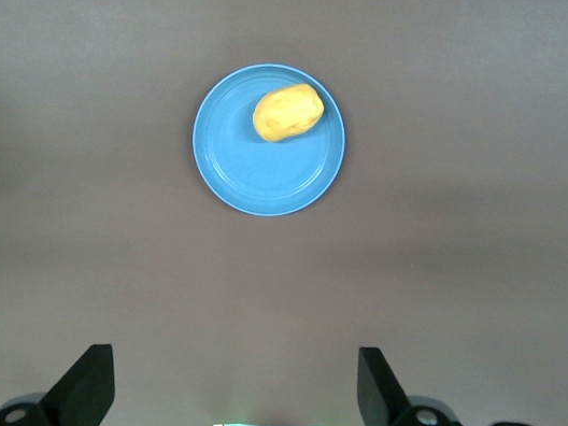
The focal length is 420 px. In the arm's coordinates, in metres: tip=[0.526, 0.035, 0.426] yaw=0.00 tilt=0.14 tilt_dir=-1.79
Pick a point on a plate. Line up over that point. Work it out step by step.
Plate: at (254, 171)
Going straight down, the gripper lands at: (265, 173)
Gap right in the picture ≈ -0.015 m
Gap up in the picture ≈ 0.003 m
Picture right, in the arm's axes = (cos(yaw), sin(yaw)) = (cos(0.00), sin(0.00)) = (1.000, 0.000)
Picture up, in the arm's axes = (-sin(yaw), cos(yaw)) = (0.000, 1.000)
Move = gap right × picture right + gap up × picture up = -0.015 × (1.000, 0.000) + 0.003 × (0.000, 1.000) = (-0.015, 0.003) m
Goal = tip + move = (0.526, 0.035) + (-0.015, 0.003) = (0.511, 0.038) m
Length of the move = √((-0.015)² + 0.003²) = 0.015 m
Already lined up (within 0.02 m)? 0.015 < 0.02, so yes
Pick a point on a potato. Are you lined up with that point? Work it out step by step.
Potato: at (288, 113)
Going straight down, the gripper lands at: (265, 173)
Gap right in the picture ≈ 0.030 m
Gap up in the picture ≈ 0.082 m
Picture right, in the arm's axes = (cos(yaw), sin(yaw)) = (cos(0.00), sin(0.00)) = (1.000, 0.000)
Picture up, in the arm's axes = (-sin(yaw), cos(yaw)) = (0.000, 1.000)
Move = gap right × picture right + gap up × picture up = 0.030 × (1.000, 0.000) + 0.082 × (0.000, 1.000) = (0.030, 0.082) m
Goal = tip + move = (0.526, 0.035) + (0.030, 0.082) = (0.556, 0.117) m
Length of the move = √(0.030² + 0.082²) = 0.087 m
Lined up (within 0.02 m)? 0.087 ≥ 0.02, so no
